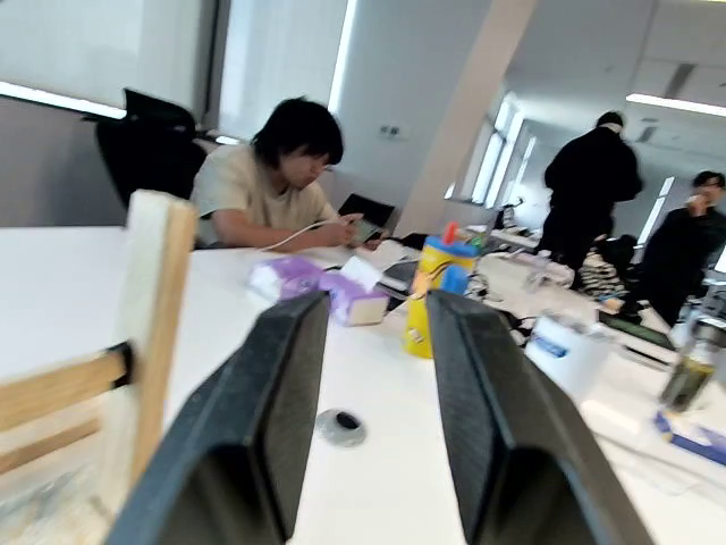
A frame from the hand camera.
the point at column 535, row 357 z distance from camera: 43.4 cm
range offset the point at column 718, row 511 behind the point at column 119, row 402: 20.3 cm
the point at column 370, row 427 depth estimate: 40.1 cm
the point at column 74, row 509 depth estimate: 21.6 cm
